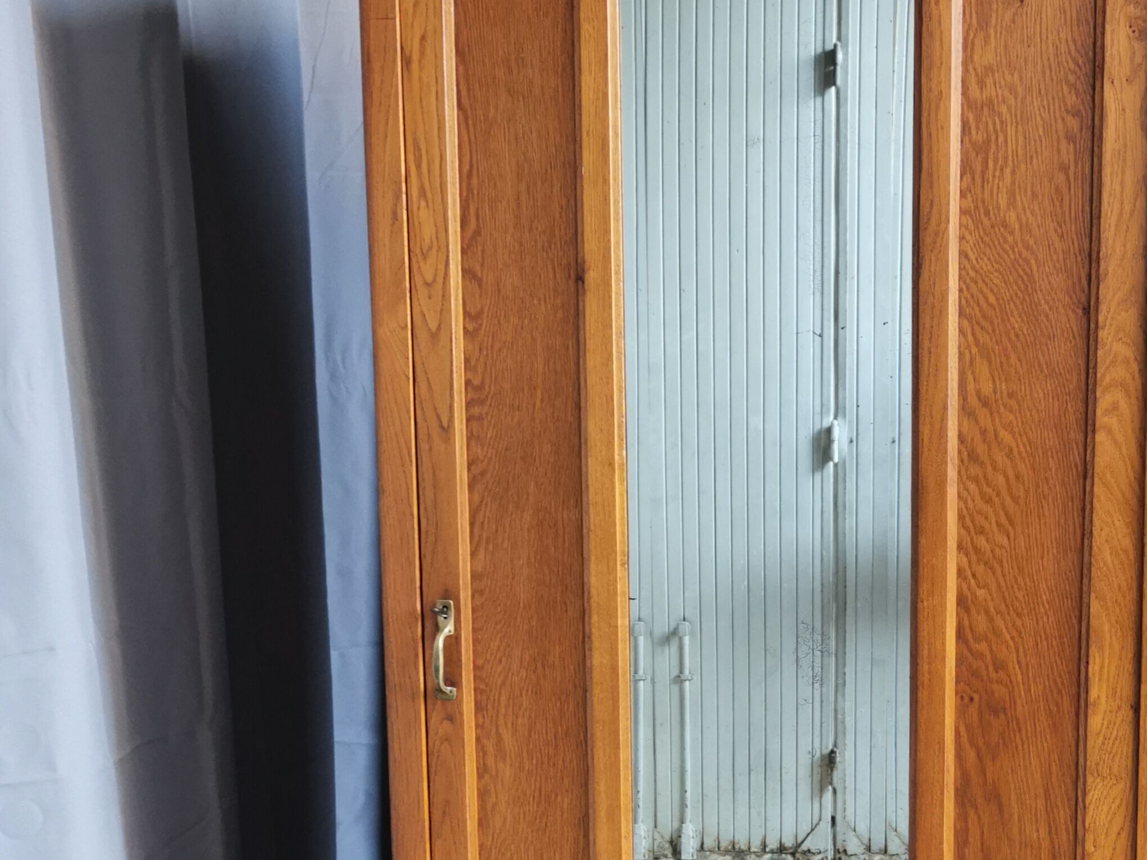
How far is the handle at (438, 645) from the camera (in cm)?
190.8
